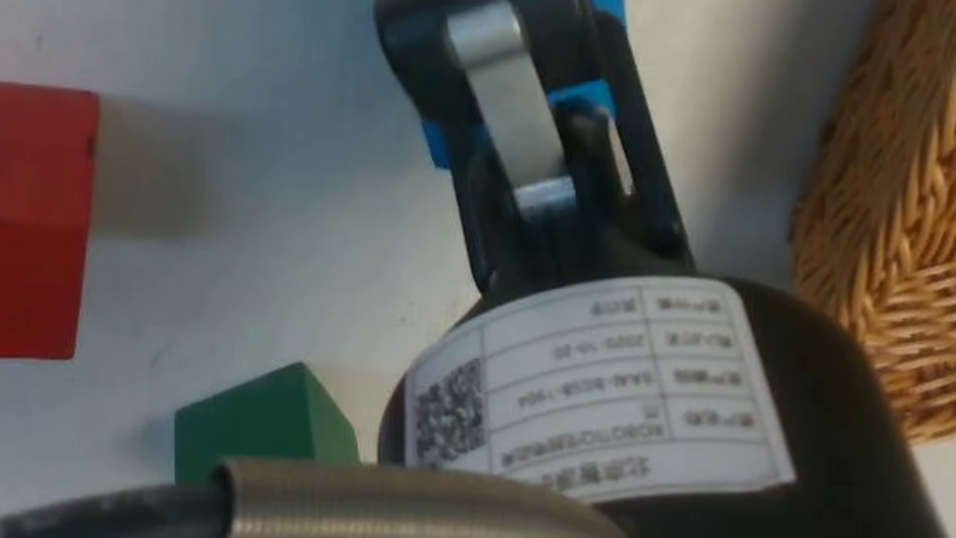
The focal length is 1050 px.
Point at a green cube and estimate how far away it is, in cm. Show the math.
Location: (280, 416)
Endpoints: (174, 431), (339, 411)
Size in the image = √((339 − 174)² + (431 − 411)²) = 166 px
Real size ≈ 5.7 cm
Distance from the camera = focal length × real size ÷ size in the image = 1050 × 5.7 ÷ 166 = 36.1 cm
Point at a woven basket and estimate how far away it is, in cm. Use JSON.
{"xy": [880, 210], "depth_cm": 27.5}
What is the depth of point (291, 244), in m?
0.327
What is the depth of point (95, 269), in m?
0.319
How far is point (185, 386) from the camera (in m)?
0.362
